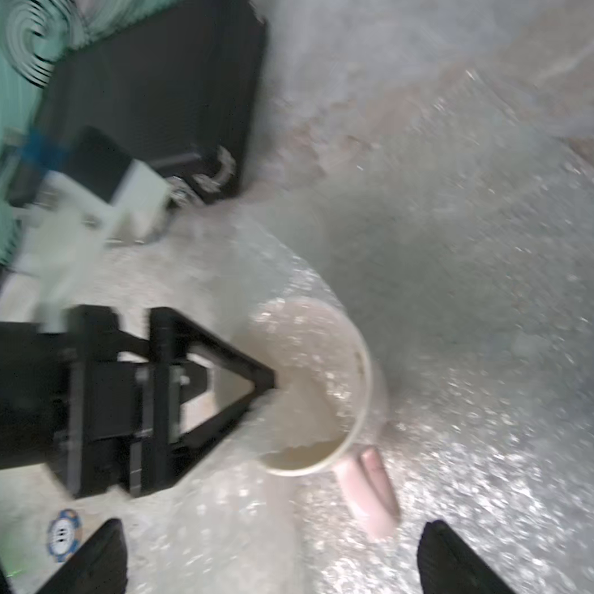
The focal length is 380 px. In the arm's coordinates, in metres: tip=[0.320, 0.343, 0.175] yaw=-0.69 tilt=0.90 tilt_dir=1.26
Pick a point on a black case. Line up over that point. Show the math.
Black case: pixel (161, 85)
Where the gripper would land: (353, 514)
Offset right in the image ≈ -0.171 m
Offset up in the image ≈ 0.354 m
Image right, in the arm's axes = (cos(yaw), sin(yaw)) = (cos(-0.69), sin(-0.69)) = (0.771, -0.637)
Image up, in the arm's axes = (-sin(yaw), cos(yaw)) = (0.637, 0.771)
Move = offset right * image right + offset up * image up = -0.171 * (0.771, -0.637) + 0.354 * (0.637, 0.771) = (0.094, 0.382) m
Target = tip + move = (0.320, 0.343) + (0.094, 0.382) = (0.414, 0.725) m
Length of the move = sqrt(0.094^2 + 0.382^2) = 0.393 m
Already lined up (within 0.02 m)? 0.393 >= 0.02, so no
